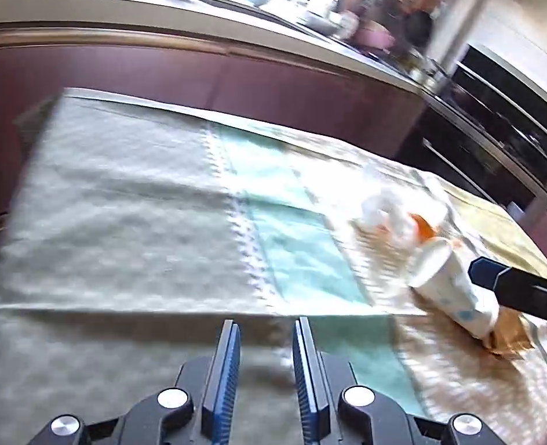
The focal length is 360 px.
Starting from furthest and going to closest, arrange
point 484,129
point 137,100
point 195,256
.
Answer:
point 484,129 > point 137,100 > point 195,256

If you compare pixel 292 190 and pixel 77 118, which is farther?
pixel 292 190

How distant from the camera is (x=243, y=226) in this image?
26.4 cm

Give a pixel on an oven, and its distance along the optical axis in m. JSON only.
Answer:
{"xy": [511, 119], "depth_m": 1.696}

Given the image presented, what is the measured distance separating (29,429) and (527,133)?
227.6 centimetres

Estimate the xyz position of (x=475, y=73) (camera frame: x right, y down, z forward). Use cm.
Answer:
(123.4, -91.9, 179.6)

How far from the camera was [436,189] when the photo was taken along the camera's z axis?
55.9 cm

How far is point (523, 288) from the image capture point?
127mm

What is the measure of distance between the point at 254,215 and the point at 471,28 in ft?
7.730

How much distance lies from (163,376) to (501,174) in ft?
6.188

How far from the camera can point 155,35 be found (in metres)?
0.494

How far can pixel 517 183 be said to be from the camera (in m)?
1.500

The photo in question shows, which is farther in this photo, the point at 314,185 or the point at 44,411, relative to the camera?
the point at 314,185

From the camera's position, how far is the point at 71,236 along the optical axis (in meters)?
0.182

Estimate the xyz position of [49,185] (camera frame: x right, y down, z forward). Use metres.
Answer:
(-0.147, -0.026, 0.202)

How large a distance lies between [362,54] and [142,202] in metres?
1.604

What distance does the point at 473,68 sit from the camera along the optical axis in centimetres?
180.0

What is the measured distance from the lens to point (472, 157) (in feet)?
5.317
